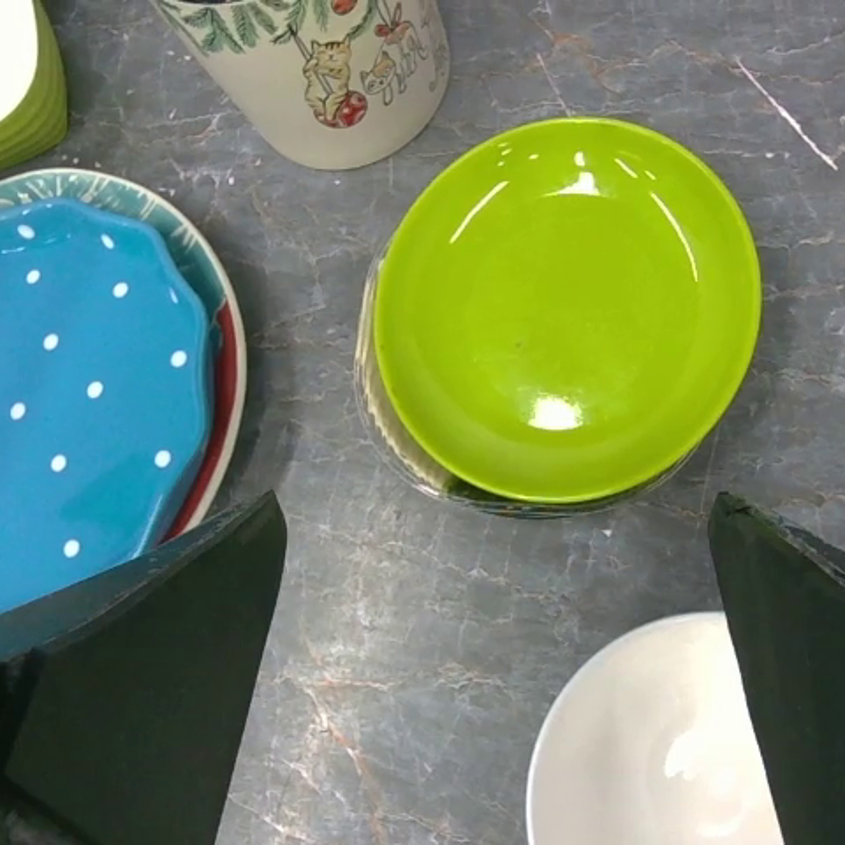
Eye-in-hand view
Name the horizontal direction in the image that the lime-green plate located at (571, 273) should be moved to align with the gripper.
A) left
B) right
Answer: A) left
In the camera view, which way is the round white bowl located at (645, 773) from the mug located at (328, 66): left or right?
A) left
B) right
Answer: B) right
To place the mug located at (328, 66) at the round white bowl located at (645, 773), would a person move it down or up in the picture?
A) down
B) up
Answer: A) down
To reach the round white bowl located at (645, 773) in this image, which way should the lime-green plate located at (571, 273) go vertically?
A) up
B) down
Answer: B) down
